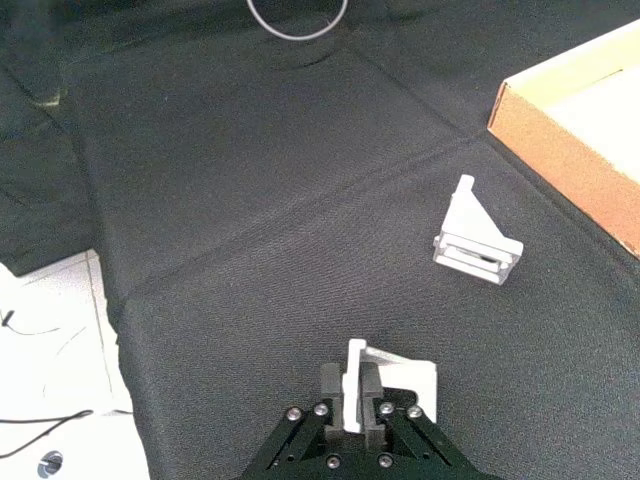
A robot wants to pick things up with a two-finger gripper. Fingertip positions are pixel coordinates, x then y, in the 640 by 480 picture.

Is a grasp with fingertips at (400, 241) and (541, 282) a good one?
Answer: Yes

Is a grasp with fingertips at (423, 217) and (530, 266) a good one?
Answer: Yes

